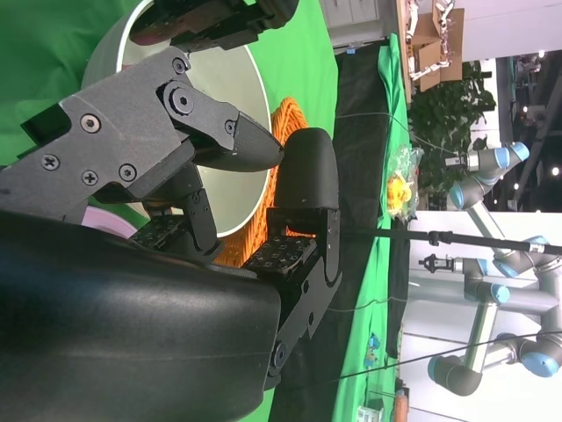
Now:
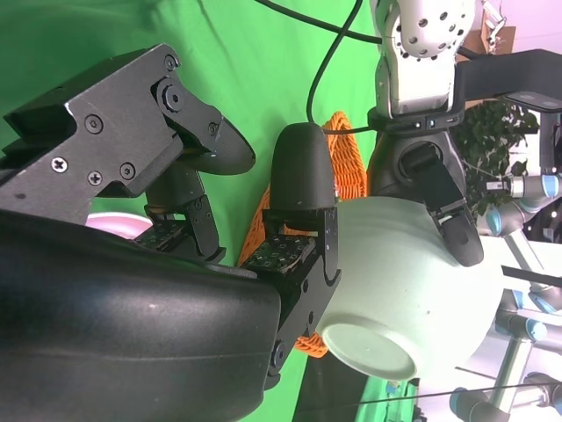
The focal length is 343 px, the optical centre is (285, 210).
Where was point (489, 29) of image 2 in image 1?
[440, 11]
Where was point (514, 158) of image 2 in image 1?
[475, 135]
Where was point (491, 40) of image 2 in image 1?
[442, 22]
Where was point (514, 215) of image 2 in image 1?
[474, 189]
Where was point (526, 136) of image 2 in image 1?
[484, 113]
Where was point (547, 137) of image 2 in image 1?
[505, 113]
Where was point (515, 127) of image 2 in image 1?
[473, 105]
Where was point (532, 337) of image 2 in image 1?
[497, 300]
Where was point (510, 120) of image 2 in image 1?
[468, 98]
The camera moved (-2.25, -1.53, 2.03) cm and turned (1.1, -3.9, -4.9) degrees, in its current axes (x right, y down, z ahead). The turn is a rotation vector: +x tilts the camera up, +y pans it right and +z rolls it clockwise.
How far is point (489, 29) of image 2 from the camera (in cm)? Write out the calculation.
In image 1: (440, 11)
Lens distortion: small
With the camera's turn undone = (440, 11) rotated by (-1.1, 3.9, 4.9) degrees = (484, 28)
Disparity in x = 484 - 489 = -5 px, too small to triangulate
Estimated depth ~ 200.5 cm
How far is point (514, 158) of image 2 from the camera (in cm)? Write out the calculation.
In image 1: (475, 135)
Lens distortion: small
With the camera's turn undone = (475, 135) rotated by (-1.1, 3.9, 4.9) degrees = (512, 157)
Disparity in x = 512 - 514 = -2 px, too small to triangulate
Estimated depth ~ 411.9 cm
